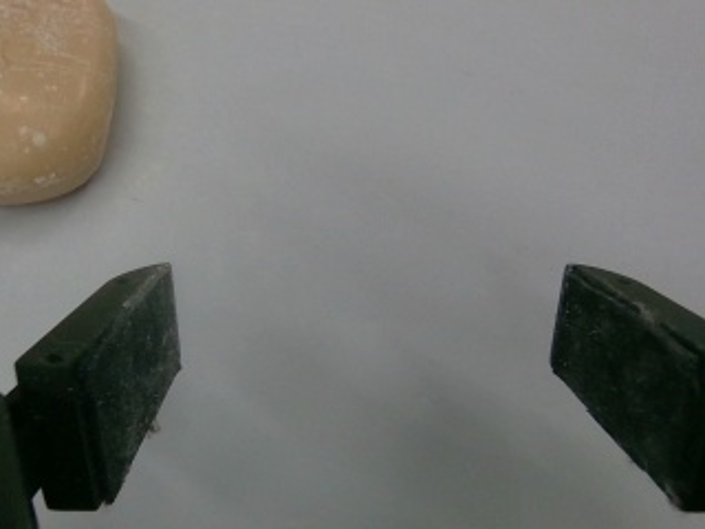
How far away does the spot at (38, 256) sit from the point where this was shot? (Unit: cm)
around 13 cm

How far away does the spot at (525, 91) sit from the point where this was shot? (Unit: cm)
around 19 cm

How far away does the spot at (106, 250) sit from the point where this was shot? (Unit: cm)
around 13 cm

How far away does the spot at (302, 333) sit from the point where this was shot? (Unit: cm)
around 13 cm

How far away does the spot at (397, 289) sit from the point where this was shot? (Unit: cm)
around 14 cm

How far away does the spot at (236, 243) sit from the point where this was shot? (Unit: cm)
around 14 cm

